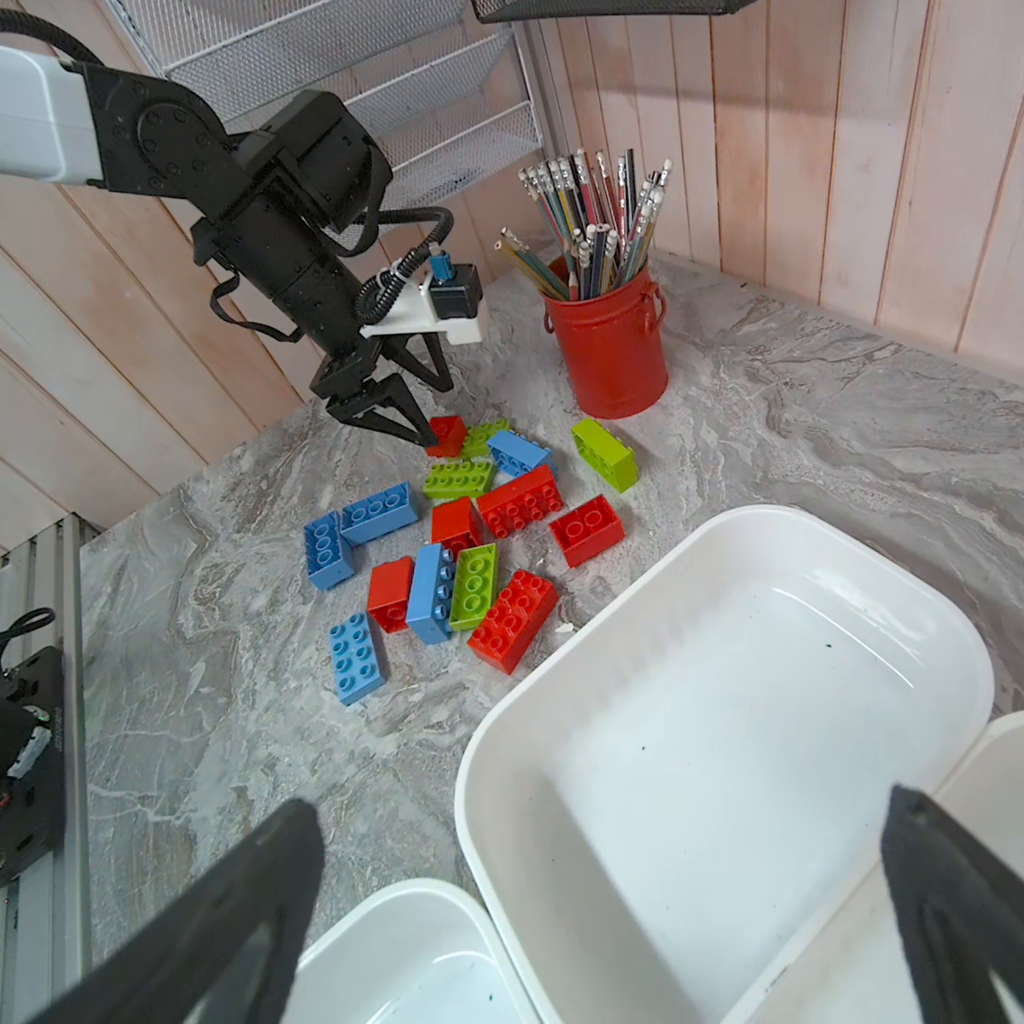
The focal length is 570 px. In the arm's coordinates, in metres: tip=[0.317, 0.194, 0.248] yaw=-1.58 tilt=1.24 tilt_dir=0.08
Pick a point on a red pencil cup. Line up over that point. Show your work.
Red pencil cup: at (608, 332)
Spot straight below the gripper: (713, 988)
Gap right in the image: about -0.021 m
Gap up in the image: about 0.390 m
Image right, in the arm's axes = (cos(yaw), sin(yaw)) = (cos(-1.58), sin(-1.58)) = (-0.009, -1.000)
Image up, in the arm's axes = (-sin(yaw), cos(yaw)) = (1.000, -0.009)
Move = gap right * image right + gap up * image up = -0.021 * (-0.009, -1.000) + 0.390 * (1.000, -0.009) = (0.390, 0.017) m
Goal = tip + move = (0.317, 0.194) + (0.390, 0.017) = (0.707, 0.211) m
Distance to move = sqrt(0.390^2 + 0.017^2) = 0.390 m
Lined up to begin with (within 0.02 m)? 0.390 >= 0.02, so no
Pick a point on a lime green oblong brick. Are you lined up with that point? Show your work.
Lime green oblong brick: at (476, 563)
Spot straight below the gripper: (713, 988)
Gap right in the image: about -0.146 m
Gap up in the image: about 0.249 m
Image right, in the arm's axes = (cos(yaw), sin(yaw)) = (cos(-1.58), sin(-1.58)) = (-0.009, -1.000)
Image up, in the arm's axes = (-sin(yaw), cos(yaw)) = (1.000, -0.009)
Move = gap right * image right + gap up * image up = -0.146 * (-0.009, -1.000) + 0.249 * (1.000, -0.009) = (0.250, 0.144) m
Goal = tip + move = (0.317, 0.194) + (0.250, 0.144) = (0.567, 0.338) m
Distance to move = sqrt(0.250^2 + 0.144^2) = 0.289 m
Lined up (within 0.02 m)? 0.289 >= 0.02, so no
